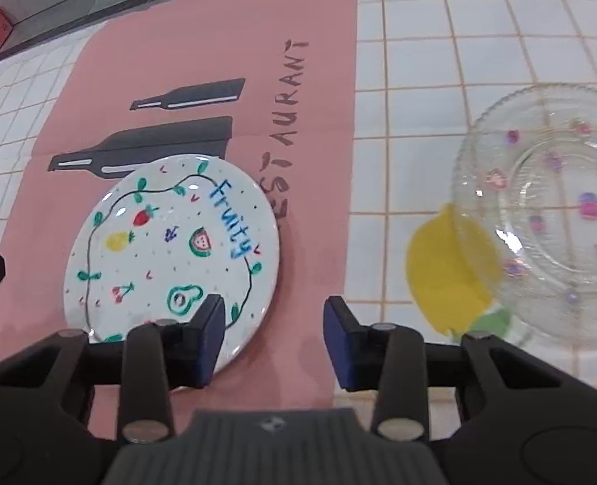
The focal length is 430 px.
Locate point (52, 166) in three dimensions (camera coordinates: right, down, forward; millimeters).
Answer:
(-215, -63, 334)

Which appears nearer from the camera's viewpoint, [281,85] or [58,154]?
[281,85]

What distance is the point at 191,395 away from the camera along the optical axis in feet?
0.734

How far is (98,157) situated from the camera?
1.046ft

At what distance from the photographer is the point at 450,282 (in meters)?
0.211

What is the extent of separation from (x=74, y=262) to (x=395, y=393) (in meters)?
0.259

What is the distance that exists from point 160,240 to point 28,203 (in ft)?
0.537

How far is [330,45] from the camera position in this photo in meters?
0.298

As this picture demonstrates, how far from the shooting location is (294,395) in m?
0.211

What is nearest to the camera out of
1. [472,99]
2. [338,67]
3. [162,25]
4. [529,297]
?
[529,297]

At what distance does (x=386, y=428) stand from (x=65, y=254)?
0.294m

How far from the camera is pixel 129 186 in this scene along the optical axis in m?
0.280

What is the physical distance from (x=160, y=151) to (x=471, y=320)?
0.768 feet

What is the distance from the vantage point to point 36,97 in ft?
1.299

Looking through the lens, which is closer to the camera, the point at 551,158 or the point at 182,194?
the point at 551,158

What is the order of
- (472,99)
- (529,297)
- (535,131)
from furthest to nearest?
(472,99)
(535,131)
(529,297)

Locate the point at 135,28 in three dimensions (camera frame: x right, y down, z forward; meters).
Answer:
(-0.171, -0.222, 0.394)

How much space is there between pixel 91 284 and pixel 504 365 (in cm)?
25.4

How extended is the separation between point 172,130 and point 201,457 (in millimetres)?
287

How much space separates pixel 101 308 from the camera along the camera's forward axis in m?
0.254

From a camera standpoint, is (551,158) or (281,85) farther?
(281,85)

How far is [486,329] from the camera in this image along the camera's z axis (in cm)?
19.7

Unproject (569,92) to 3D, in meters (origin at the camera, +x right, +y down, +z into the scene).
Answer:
(0.168, -0.087, 0.218)
